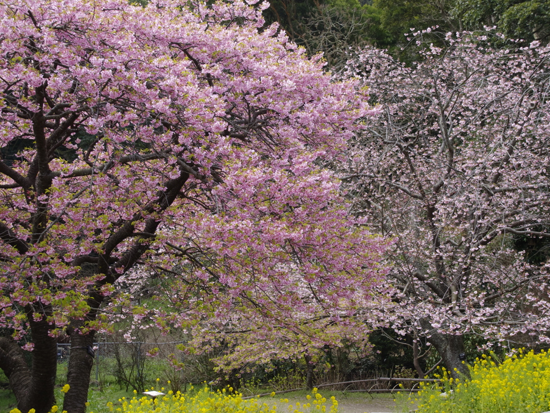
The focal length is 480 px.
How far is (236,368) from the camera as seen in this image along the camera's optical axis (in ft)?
37.3

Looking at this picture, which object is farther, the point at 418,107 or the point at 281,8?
the point at 281,8

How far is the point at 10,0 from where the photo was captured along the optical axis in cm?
486

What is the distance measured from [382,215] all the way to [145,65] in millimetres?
5250

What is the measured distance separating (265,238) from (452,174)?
205 inches

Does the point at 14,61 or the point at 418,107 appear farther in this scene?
the point at 418,107

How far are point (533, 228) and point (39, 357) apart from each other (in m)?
8.91

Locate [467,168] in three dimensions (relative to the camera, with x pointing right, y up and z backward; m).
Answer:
(3.68, 0.73, -9.26)

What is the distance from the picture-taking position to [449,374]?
349 inches

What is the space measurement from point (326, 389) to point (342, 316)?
3.43 meters

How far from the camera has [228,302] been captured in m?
5.44

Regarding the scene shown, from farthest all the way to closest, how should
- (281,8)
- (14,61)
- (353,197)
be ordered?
(281,8)
(353,197)
(14,61)

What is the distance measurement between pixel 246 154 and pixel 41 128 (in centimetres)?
227

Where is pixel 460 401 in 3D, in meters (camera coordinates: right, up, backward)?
(2.13, -2.23, -5.57)

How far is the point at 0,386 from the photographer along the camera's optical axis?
10400 mm

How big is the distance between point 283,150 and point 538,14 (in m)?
9.41

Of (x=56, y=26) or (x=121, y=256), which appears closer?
(x=56, y=26)

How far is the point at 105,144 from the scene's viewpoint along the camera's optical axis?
627cm

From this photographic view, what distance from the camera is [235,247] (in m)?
4.99

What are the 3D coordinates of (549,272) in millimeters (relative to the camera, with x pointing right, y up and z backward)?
(5833, -1410, -10294)

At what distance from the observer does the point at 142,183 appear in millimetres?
6200

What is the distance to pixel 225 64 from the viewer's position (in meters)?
5.98

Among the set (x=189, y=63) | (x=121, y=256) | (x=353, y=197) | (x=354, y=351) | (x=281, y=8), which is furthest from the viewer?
(x=281, y=8)
